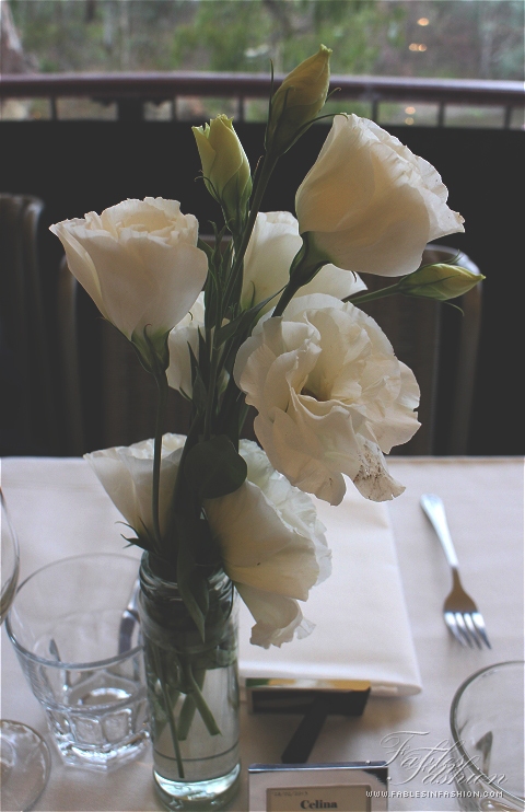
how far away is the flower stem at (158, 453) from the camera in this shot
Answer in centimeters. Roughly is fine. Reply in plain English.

The camera sees the flower stem at (158, 453) at a depth of 53 cm.

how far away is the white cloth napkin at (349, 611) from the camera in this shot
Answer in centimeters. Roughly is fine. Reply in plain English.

The camera sees the white cloth napkin at (349, 611) at a depth of 72 cm.

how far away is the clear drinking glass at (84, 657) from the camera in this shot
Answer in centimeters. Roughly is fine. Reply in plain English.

The camera sees the clear drinking glass at (84, 657) at a depth of 69 cm.

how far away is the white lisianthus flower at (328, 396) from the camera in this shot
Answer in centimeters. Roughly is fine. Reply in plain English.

The camera sees the white lisianthus flower at (328, 396) at a depth of 48 cm.

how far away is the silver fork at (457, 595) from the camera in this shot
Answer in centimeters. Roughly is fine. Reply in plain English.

The camera sees the silver fork at (457, 595) at a depth of 75 cm.

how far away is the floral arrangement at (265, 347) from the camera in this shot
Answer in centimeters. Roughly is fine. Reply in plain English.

The camera sees the floral arrangement at (265, 347) at a depth of 48 cm.

